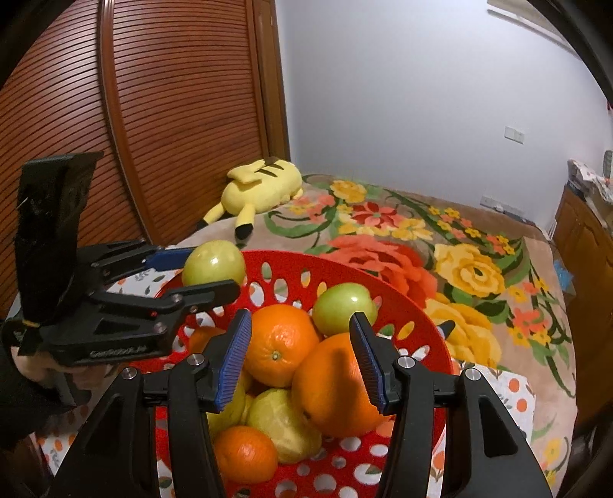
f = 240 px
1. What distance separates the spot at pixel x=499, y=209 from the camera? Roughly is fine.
approximately 138 centimeters
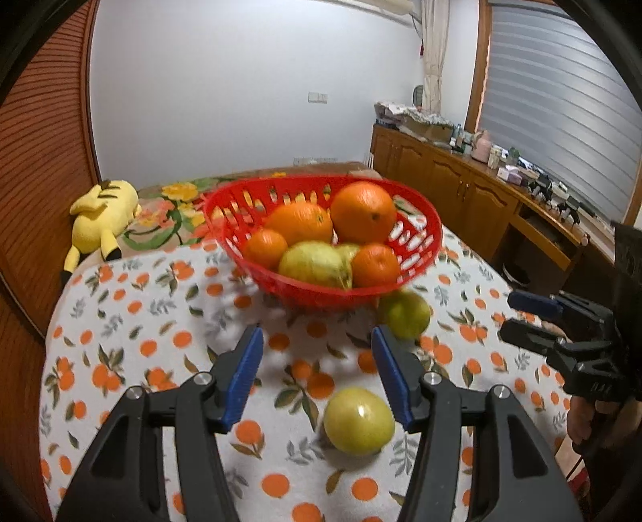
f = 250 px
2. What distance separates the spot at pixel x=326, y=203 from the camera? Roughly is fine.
approximately 35 centimeters
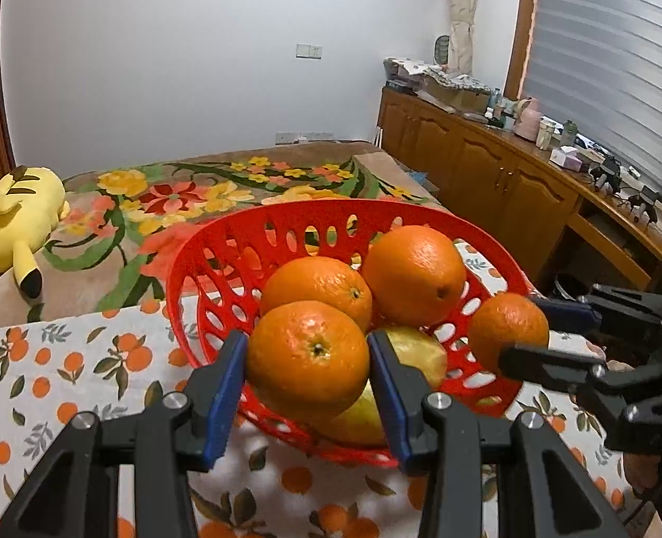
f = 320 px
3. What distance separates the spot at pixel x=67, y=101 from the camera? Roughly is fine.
approximately 120 centimeters
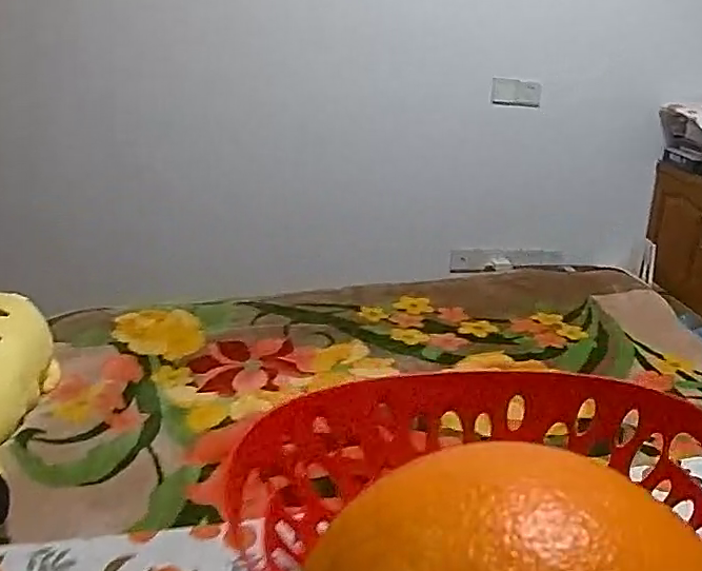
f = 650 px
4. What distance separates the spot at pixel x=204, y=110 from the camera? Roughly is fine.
approximately 199 centimeters
